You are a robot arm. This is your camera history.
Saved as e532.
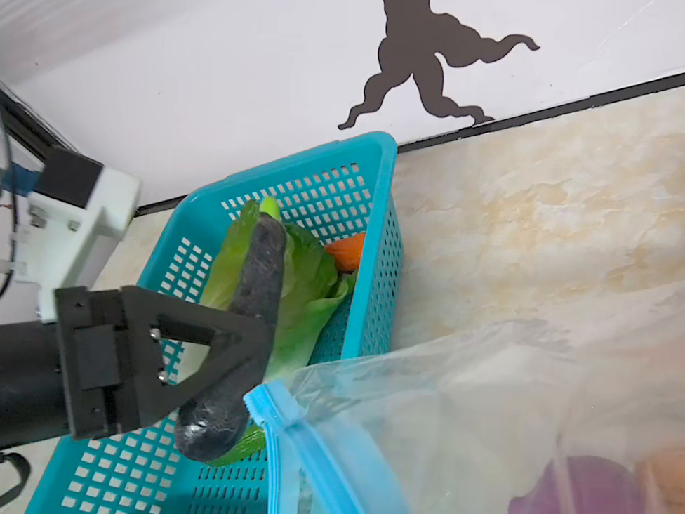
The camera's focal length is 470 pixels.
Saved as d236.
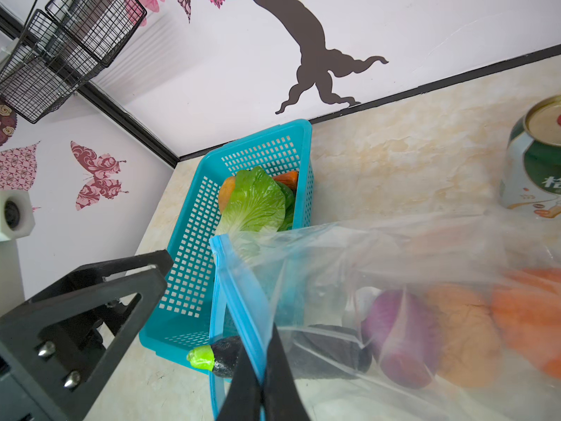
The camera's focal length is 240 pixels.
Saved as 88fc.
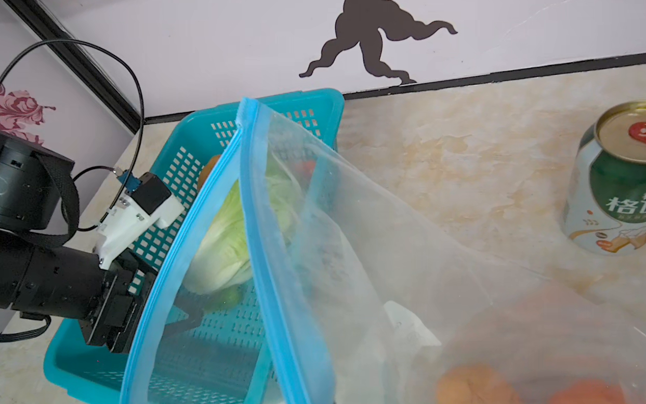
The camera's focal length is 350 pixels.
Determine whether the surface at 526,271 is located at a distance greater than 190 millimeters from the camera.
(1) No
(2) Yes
(2) Yes
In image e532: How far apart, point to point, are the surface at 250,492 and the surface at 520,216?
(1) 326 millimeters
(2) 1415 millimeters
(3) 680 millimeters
(1) 326 millimeters
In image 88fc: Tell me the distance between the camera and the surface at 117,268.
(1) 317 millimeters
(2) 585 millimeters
(1) 317 millimeters
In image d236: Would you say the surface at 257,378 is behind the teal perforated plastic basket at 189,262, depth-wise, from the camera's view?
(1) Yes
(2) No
(2) No
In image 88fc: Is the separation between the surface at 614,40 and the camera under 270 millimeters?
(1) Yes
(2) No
(2) No
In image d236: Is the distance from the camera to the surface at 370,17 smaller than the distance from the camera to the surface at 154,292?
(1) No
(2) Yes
(1) No
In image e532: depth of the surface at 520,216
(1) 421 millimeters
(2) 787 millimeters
(1) 421 millimeters
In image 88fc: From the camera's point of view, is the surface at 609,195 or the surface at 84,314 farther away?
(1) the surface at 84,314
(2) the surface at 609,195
(1) the surface at 84,314
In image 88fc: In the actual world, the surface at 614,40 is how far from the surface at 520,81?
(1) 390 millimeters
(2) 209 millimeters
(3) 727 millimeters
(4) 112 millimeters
(4) 112 millimeters
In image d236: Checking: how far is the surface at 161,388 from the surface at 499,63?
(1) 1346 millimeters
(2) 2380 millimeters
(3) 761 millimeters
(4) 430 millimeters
(3) 761 millimeters
